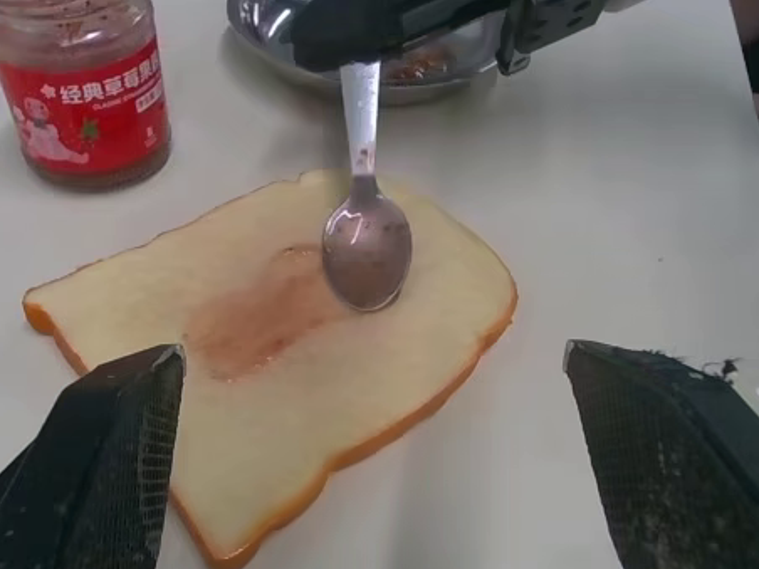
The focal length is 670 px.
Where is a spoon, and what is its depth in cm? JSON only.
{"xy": [363, 219], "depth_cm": 20.3}
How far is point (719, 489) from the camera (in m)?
0.07
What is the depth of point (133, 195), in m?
0.25
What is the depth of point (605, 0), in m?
0.21
